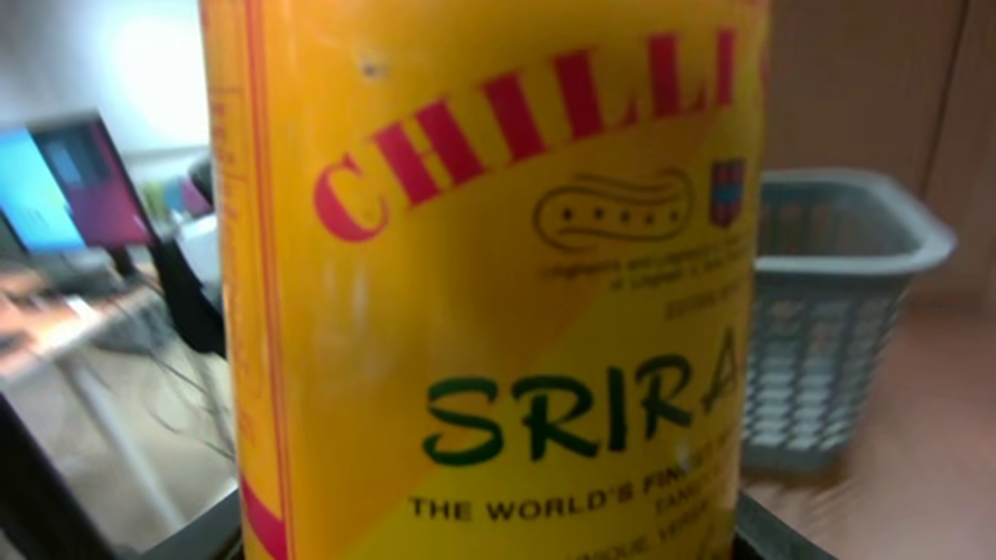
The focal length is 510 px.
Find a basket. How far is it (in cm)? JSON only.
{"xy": [848, 235], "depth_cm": 61.3}
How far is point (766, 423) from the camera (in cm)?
54.9
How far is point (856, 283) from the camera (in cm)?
44.3
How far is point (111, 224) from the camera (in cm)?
133.2
